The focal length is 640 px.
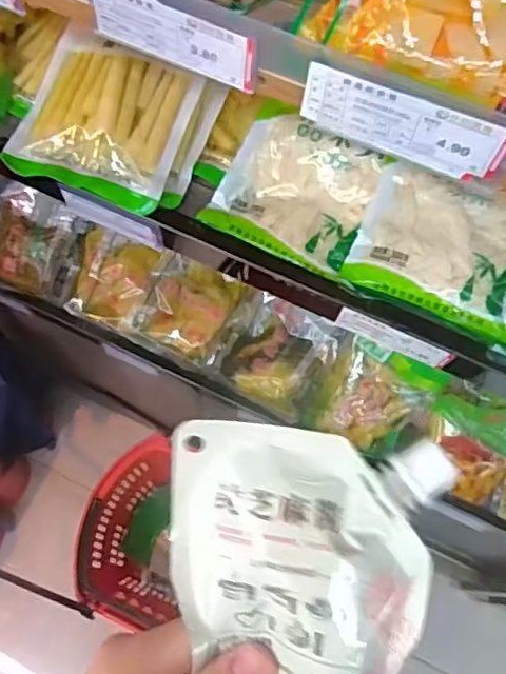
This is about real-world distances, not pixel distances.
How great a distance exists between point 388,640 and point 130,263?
0.838 m

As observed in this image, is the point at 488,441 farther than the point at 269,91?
Yes

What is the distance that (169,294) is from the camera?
3.308 feet

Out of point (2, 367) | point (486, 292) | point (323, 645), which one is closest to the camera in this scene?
point (323, 645)

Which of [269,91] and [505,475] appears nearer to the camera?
[269,91]

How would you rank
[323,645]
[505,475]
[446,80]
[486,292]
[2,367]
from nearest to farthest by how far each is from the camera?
[323,645] → [446,80] → [486,292] → [505,475] → [2,367]

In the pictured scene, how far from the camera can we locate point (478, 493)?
94.8cm

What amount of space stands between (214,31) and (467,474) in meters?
0.780

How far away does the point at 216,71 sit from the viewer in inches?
13.37

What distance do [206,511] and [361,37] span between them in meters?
0.239

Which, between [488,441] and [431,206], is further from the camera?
[488,441]

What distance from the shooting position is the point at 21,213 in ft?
3.301

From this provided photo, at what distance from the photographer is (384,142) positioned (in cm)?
33.4

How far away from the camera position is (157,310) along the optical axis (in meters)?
1.007

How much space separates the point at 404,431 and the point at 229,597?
72.7 centimetres

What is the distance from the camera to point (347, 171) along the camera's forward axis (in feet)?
1.808

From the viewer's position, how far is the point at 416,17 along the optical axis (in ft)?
1.008

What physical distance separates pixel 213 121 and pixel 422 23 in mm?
289

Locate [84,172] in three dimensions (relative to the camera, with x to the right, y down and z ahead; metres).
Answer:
(-0.147, -0.144, 0.544)

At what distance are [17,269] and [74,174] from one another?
1.787ft

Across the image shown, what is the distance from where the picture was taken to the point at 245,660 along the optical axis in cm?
26.3

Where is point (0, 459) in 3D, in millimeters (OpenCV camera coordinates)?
(-464, 225, 1163)

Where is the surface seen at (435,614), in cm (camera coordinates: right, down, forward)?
(44.0, 66.9, 161.1)
